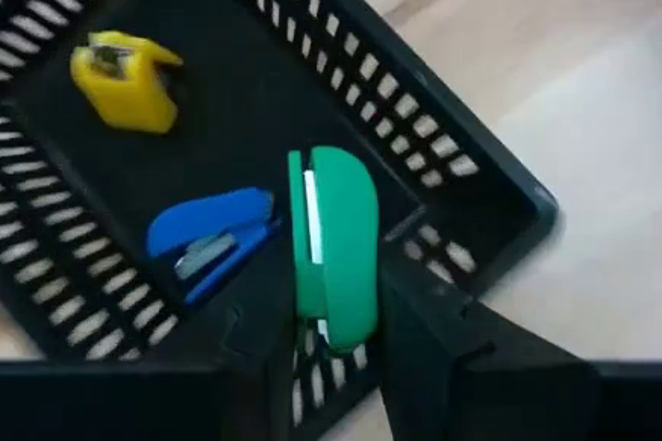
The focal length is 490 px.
Input: Suppose you list the objects from nearest to farthest relative to the camera. Is the blue stapler at pixel (208, 237) listed earlier than the green stapler at pixel (335, 252)?
Output: no
Input: To drag the blue stapler at pixel (208, 237) toward the middle of the image, which side of it do you hold, left or right?
Output: right
Input: Of the green stapler at pixel (335, 252) or the blue stapler at pixel (208, 237), which one would someone be wrong to call the one on the right in this photo?
Output: the blue stapler
Input: Suppose a depth sensor's output is colored so far things are bright and near things are dark. Which of the green stapler at pixel (335, 252) or the blue stapler at pixel (208, 237) shows up darker?
Output: the green stapler
